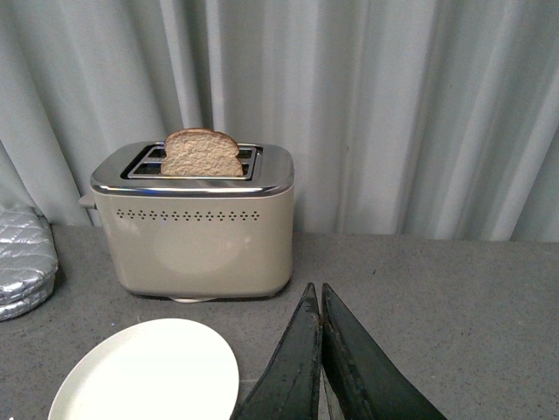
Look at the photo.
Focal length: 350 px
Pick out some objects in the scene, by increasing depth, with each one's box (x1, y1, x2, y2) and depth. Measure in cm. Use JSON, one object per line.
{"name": "white plate", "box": [48, 318, 238, 420], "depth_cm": 40.0}
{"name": "beige toaster", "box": [91, 143, 293, 302], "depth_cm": 43.0}
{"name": "bread slice", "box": [161, 129, 243, 177], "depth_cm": 43.0}
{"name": "gray curtain", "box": [0, 0, 559, 241], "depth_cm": 55.8}

